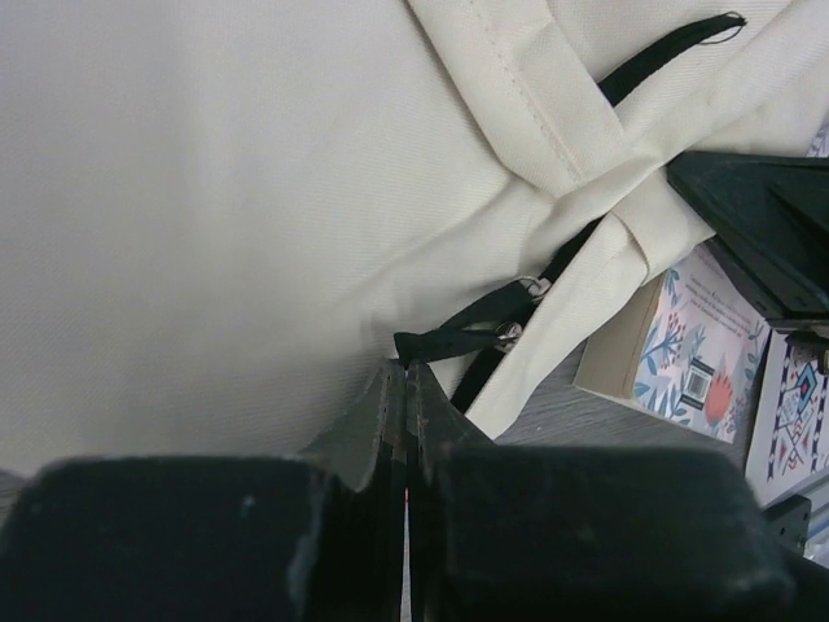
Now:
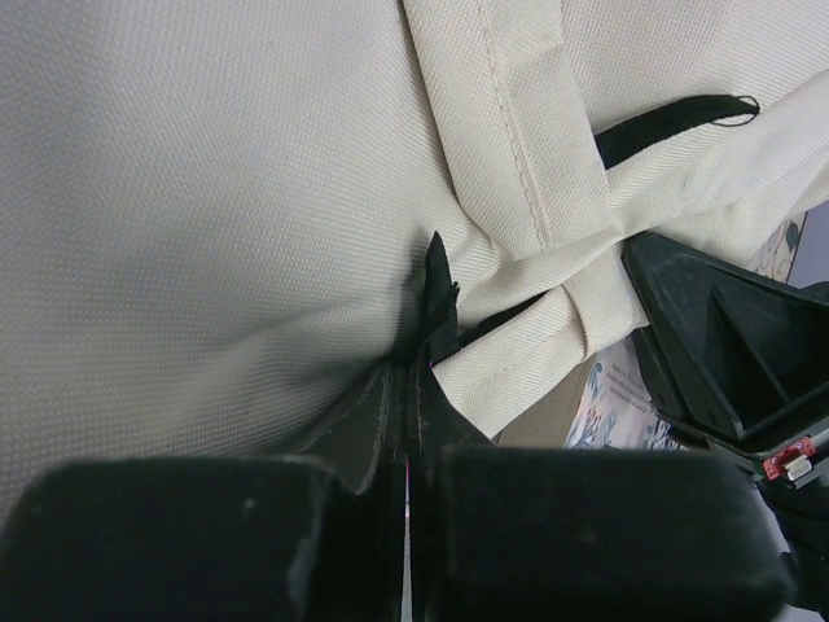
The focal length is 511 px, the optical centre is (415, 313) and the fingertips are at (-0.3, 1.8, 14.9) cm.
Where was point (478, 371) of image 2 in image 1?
[555, 291]
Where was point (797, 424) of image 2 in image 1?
out of view
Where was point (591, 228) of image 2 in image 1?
[616, 159]
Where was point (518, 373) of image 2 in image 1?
[590, 294]
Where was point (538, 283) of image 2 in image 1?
[587, 213]
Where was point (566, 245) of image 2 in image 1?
[599, 177]
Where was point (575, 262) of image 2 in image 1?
[617, 190]
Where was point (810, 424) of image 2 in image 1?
out of view
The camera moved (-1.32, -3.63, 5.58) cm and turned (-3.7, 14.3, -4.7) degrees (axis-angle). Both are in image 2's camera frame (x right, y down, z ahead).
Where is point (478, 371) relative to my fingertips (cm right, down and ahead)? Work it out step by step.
Same point in image 1: (555, 291)
Lens distortion: small
Without the rotation = (555, 291) rotated by (3.7, -14.3, 4.7) degrees = (427, 265)
Shift in y = 265 - 371 = -106 px
Pixels from centre = 265 - 313 = -48 px
Depth = (focal length * move down - pixels from centre * move ahead) / shift = (511 * (-3.63) - (-48) * 5.58) / (-106) = (-1854.93 - (-267.84)) / (-106) = -1587.09 / (-106) = 15.0 cm
Right of the camera = (x - centre x) * depth / focal length = (478 - 415) * 15.0 / 511 = 1.8 cm
Down from the camera = (y - centre y) * depth / focal length = (371 - 313) * 15.0 / 511 = 1.7 cm
From the fingertips = (right, down, depth) - fingertips = (1.8, 1.7, 15.0) - (-0.3, 1.8, 14.9) = (2.1, -0.1, 0.1) cm
If I closed now, would that point be between the fingertips? maybe
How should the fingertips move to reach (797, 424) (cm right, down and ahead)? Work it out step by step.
Same point in image 1: out of view, so can't triangulate
Estimated depth ≈ 17.5 cm
Right of the camera ≈ 13.3 cm
Down from the camera ≈ 3.8 cm
From the fingertips = (right, down, depth) - fingertips = (13.3, 3.8, 17.5) - (-0.3, 1.8, 14.9) = (13.6, 2.0, 2.6) cm
If I closed now, would that point be between the fingertips? no
